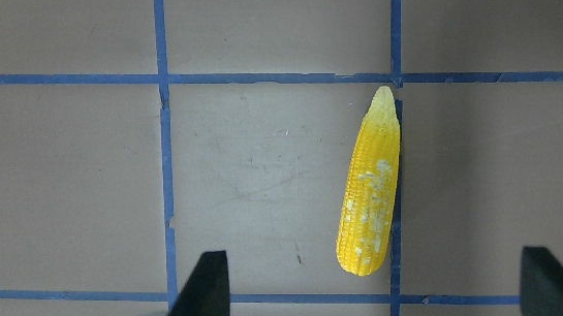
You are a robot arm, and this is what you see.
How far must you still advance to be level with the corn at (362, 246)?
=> 11.2 inches
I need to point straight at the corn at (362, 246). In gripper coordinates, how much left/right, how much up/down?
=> 0.5 inches right, 4.9 inches down
